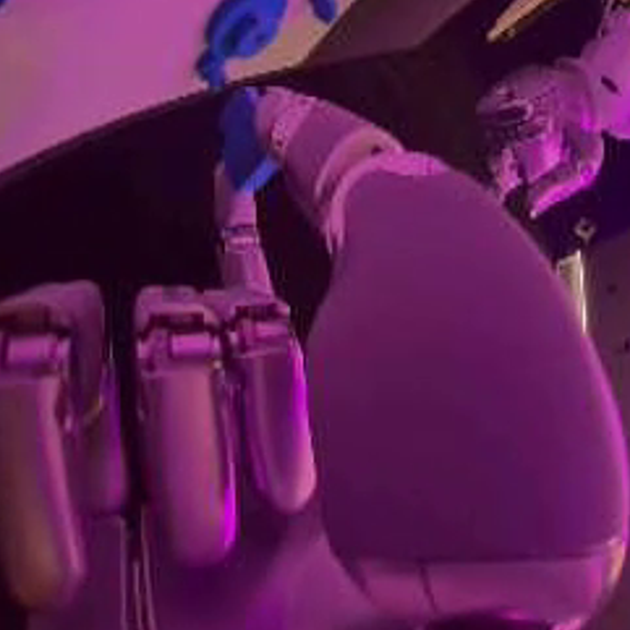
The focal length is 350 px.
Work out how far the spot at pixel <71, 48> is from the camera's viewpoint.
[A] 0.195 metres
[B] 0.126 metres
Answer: [B]
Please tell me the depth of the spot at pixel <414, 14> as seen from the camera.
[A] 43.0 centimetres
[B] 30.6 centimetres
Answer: [A]
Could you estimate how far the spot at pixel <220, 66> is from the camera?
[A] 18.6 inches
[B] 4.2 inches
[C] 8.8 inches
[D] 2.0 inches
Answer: [C]
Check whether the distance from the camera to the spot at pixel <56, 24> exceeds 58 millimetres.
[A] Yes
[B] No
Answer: [A]
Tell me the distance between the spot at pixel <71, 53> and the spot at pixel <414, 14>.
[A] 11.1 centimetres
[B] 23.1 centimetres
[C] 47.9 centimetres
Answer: [C]
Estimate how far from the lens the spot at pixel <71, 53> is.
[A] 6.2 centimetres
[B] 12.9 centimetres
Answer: [B]
